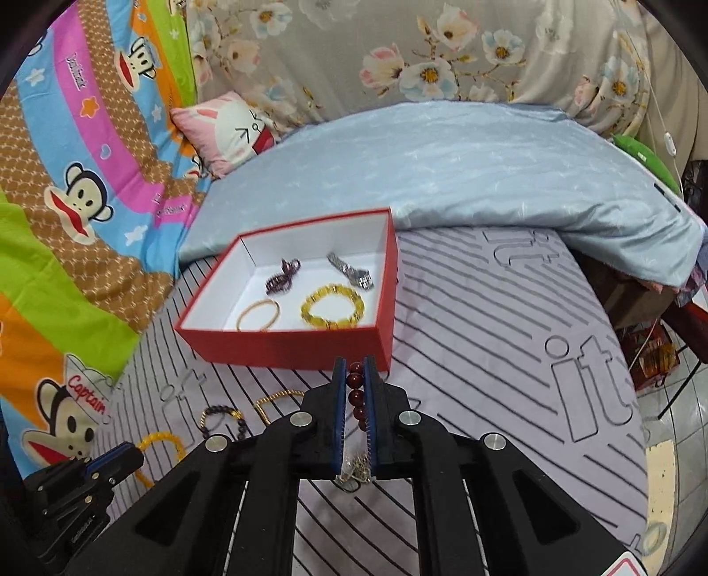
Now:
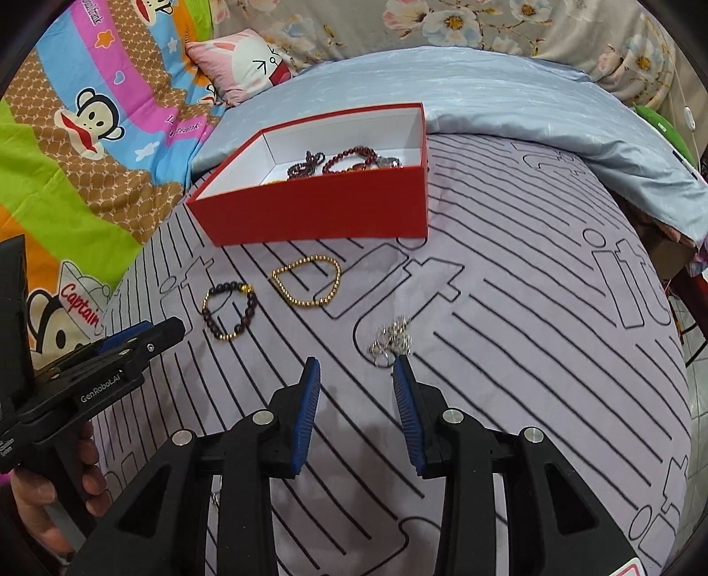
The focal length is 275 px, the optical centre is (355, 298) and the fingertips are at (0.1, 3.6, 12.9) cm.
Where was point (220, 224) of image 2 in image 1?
[208, 349]
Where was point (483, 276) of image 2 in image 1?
[437, 411]
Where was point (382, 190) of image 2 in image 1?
[344, 343]
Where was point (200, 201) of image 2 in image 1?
[186, 330]
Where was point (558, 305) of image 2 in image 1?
[506, 432]
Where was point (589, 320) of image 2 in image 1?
[536, 443]
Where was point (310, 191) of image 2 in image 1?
[284, 341]
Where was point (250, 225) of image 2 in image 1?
[233, 354]
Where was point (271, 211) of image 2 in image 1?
[251, 349]
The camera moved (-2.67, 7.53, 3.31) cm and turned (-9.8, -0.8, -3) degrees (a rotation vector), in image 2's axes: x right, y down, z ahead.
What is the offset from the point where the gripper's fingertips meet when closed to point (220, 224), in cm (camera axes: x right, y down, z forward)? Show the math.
Same point in image 1: (208, 349)
Lens distortion: too large to triangulate
Estimated depth ≈ 24.5 cm
Right of the camera ≈ -13.5 cm
Down from the camera ≈ -7.3 cm
From the fingertips = (right, down, depth) - fingertips = (-13.5, -7.3, 24.5) - (0.1, 3.6, 12.9) = (-13.6, -10.9, 11.6) cm
Would the fingertips close on that exact spot? no
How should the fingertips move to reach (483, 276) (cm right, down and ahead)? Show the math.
Same point in image 1: (437, 411)
Lens distortion: too large to triangulate
Estimated depth ≈ 18.2 cm
Right of the camera ≈ 9.2 cm
Down from the camera ≈ -1.5 cm
From the fingertips = (right, down, depth) - fingertips = (9.2, -1.5, 18.2) - (0.1, 3.6, 12.9) = (9.1, -5.1, 5.3) cm
Would the fingertips close on that exact spot? no
